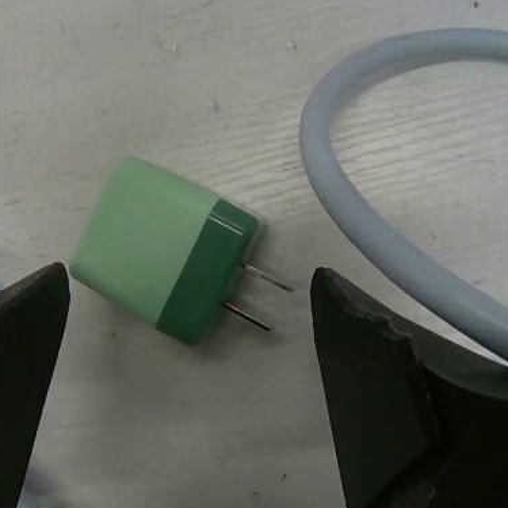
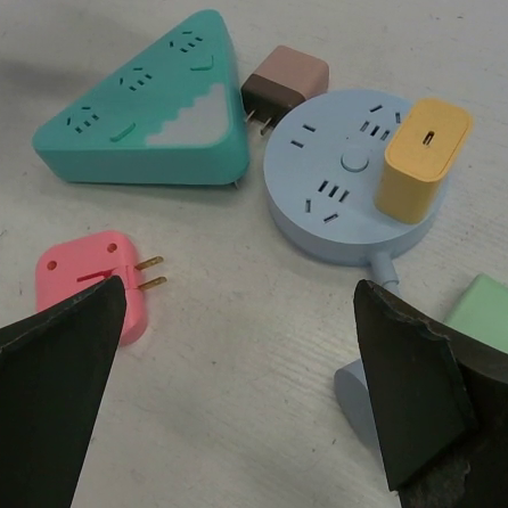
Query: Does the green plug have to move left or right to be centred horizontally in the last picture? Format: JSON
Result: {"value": "left"}
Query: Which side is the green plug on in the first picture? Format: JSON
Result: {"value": "left"}
